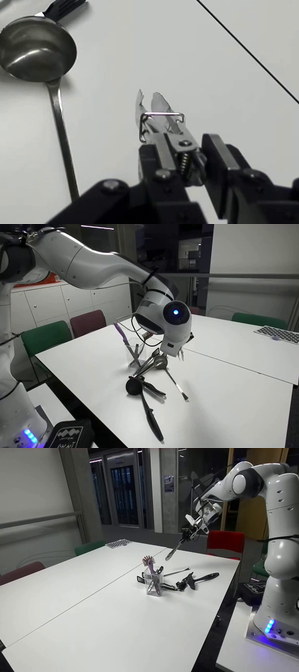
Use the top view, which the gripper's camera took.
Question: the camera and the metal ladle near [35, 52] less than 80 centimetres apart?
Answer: Yes

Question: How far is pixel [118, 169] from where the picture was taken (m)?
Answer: The camera is 0.418 metres from pixel [118, 169].

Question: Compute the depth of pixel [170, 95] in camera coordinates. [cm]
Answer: Maybe 48.9 centimetres.

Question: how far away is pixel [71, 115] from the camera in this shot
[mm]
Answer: Close to 424 millimetres.

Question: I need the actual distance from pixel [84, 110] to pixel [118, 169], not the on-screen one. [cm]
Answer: Roughly 8.2 centimetres.

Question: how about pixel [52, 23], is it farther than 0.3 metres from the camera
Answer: Yes

